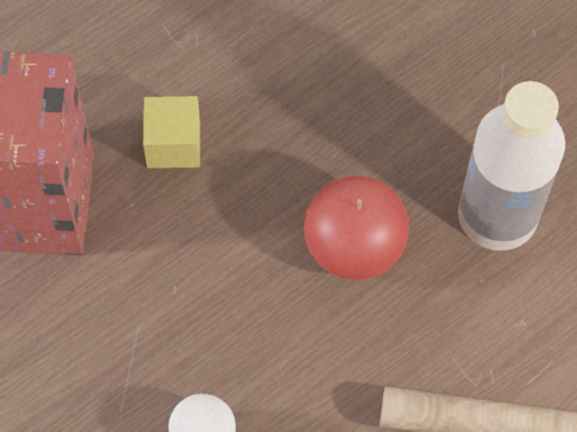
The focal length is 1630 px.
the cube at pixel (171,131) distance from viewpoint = 104 cm.
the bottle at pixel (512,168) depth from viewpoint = 95 cm.
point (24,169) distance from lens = 93 cm.
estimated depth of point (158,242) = 105 cm.
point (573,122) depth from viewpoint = 109 cm.
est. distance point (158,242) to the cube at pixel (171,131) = 7 cm.
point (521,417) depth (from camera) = 98 cm.
